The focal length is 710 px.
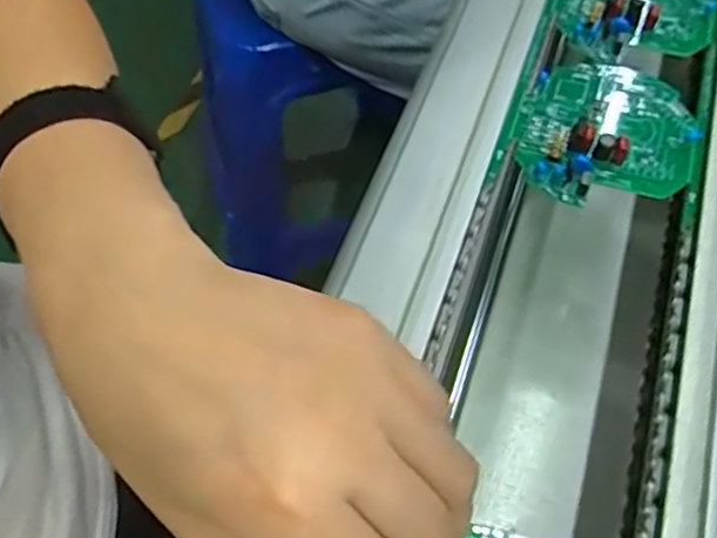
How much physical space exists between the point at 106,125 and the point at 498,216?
235 millimetres

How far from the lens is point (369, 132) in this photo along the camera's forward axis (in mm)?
1393

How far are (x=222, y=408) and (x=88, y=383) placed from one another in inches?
1.76

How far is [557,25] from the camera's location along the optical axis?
41.0cm

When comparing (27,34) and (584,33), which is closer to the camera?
(27,34)

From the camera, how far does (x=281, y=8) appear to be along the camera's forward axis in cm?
77.1

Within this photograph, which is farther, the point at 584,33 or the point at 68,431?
the point at 584,33

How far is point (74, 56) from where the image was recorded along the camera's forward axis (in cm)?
32.1

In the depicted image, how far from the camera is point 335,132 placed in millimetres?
1425

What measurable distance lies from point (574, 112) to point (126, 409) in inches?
10.89

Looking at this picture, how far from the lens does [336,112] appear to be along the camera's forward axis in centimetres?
139.2

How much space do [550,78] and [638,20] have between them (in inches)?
2.46

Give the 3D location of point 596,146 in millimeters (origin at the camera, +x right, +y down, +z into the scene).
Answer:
(112, -57, 342)

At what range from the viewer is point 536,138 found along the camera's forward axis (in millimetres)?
357

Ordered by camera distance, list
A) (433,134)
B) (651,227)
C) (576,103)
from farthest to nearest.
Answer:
(433,134) → (651,227) → (576,103)

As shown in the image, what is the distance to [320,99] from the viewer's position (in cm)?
138.1

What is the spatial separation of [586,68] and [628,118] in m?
0.042

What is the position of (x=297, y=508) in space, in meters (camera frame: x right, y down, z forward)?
(-0.014, 0.055, 0.159)

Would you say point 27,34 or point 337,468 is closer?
point 337,468

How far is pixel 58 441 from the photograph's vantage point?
0.319 m

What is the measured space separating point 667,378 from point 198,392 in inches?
7.68

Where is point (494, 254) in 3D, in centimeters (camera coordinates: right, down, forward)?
(8.3, -0.8, 43.5)

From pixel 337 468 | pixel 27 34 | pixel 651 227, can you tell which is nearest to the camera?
pixel 337 468
